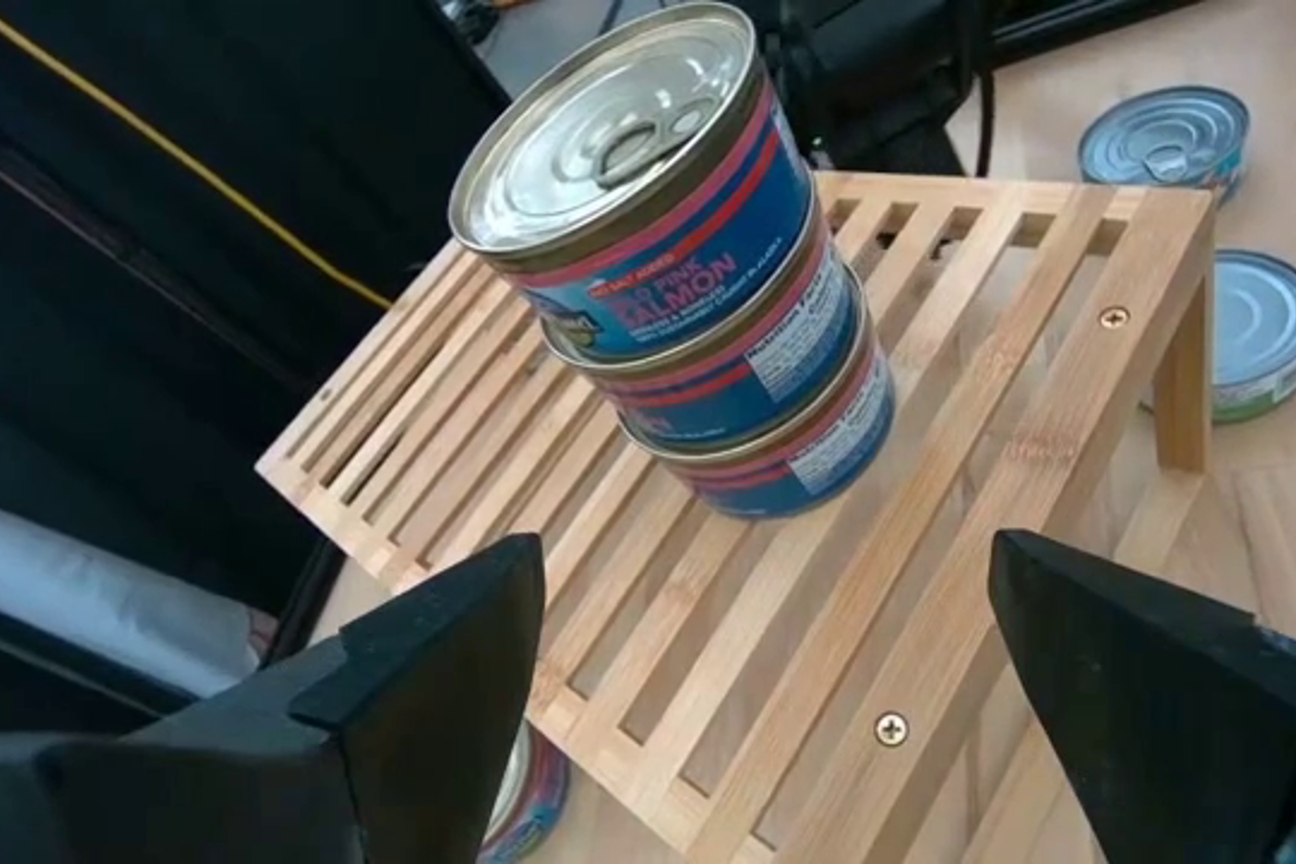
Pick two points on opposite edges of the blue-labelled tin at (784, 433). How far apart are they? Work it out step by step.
Real span: about 7.0 cm
Edge pixels: (691, 483), (890, 377)
Span in the image = sqrt((890 - 691)^2 + (483 - 377)^2) = 225 px
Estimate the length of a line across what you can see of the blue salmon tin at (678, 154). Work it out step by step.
Real span: about 7.4 cm
Edge pixels: (530, 303), (761, 72)
Span in the image = sqrt((761 - 530)^2 + (303 - 72)^2) = 327 px
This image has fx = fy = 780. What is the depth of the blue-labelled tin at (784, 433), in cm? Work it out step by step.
Depth = focal length * real span / span in the image = 780 * 7.0 / 225 = 24.3 cm
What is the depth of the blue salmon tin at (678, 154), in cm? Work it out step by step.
Depth = focal length * real span / span in the image = 780 * 7.4 / 327 = 17.7 cm
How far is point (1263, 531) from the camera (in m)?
0.336
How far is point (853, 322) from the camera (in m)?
0.222
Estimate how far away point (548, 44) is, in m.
3.599
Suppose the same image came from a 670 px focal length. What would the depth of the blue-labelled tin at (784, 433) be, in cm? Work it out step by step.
Depth = focal length * real span / span in the image = 670 * 7.0 / 225 = 20.8 cm
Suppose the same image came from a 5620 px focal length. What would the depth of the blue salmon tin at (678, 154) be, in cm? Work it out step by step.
Depth = focal length * real span / span in the image = 5620 * 7.4 / 327 = 127.2 cm
